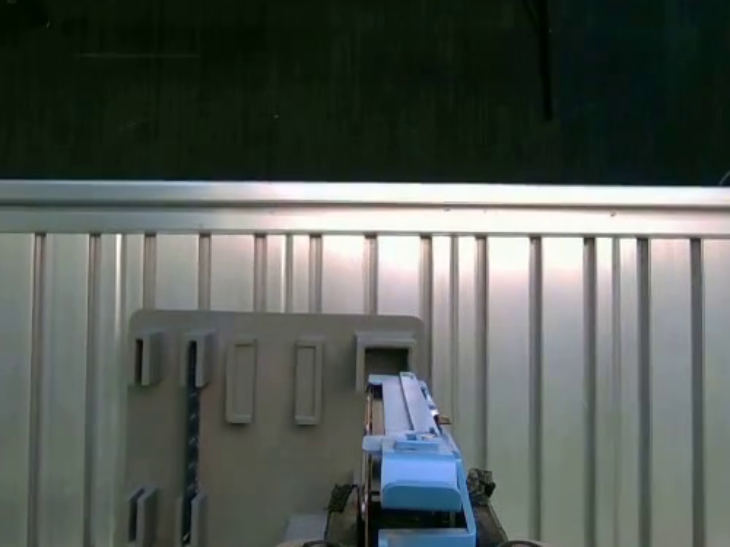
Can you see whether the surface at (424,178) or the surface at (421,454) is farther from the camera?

The surface at (424,178).

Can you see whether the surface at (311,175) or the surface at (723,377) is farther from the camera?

The surface at (311,175).

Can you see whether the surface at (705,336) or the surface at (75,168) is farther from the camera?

The surface at (75,168).

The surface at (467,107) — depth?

4.0 ft.

